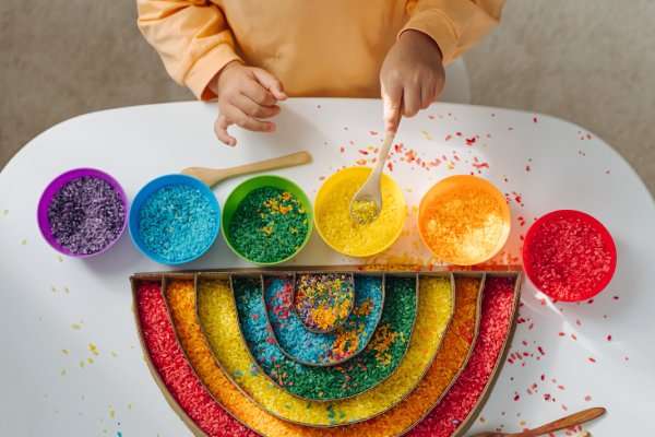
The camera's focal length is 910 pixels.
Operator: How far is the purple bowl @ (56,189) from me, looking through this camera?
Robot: 92.7 cm
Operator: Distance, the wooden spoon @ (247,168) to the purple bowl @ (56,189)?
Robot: 19.6 cm
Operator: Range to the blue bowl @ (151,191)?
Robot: 92.4 cm
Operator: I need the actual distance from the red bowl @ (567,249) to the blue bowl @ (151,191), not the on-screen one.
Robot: 42.2 cm
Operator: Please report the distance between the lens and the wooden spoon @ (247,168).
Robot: 93.3 cm
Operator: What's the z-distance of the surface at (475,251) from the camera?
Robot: 90.4 cm
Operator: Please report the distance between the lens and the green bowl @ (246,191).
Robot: 93.1 cm
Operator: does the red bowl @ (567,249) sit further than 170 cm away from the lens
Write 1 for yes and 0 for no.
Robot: 0
